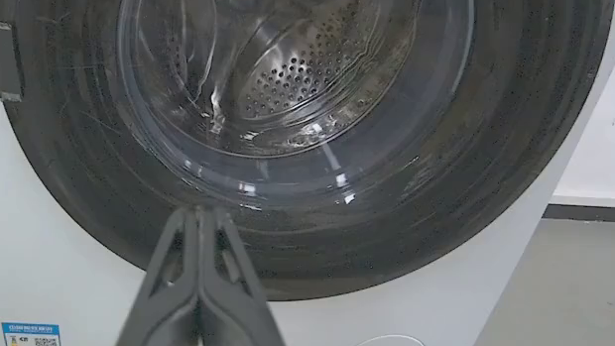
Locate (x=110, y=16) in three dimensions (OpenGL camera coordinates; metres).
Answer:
(-0.163, 0.131, -0.388)

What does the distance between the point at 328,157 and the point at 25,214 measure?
31.9 cm

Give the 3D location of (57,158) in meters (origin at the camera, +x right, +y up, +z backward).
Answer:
(-0.218, 0.013, -0.397)

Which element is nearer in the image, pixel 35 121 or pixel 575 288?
pixel 35 121

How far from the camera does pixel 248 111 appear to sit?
495mm

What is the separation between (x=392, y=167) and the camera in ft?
1.68

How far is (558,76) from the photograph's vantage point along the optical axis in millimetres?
447

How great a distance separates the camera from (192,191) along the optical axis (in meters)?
0.47

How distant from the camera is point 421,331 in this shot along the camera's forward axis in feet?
2.09

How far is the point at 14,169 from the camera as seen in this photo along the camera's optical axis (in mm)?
423

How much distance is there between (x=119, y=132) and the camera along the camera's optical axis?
1.391 ft

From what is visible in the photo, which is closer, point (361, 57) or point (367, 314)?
point (361, 57)

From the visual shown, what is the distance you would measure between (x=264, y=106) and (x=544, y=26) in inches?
9.60

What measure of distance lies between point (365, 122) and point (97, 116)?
0.27 meters

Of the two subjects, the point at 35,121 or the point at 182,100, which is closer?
the point at 35,121

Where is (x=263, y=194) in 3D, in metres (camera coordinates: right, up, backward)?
(-0.047, -0.024, -0.513)

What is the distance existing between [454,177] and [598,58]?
5.76 inches

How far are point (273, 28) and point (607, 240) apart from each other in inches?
42.71

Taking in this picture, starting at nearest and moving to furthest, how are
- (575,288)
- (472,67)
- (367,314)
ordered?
1. (472,67)
2. (367,314)
3. (575,288)

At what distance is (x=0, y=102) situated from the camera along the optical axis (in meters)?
0.39

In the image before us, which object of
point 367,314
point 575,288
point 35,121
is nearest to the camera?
point 35,121

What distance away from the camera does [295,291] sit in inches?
20.33

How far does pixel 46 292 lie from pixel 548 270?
0.97 m
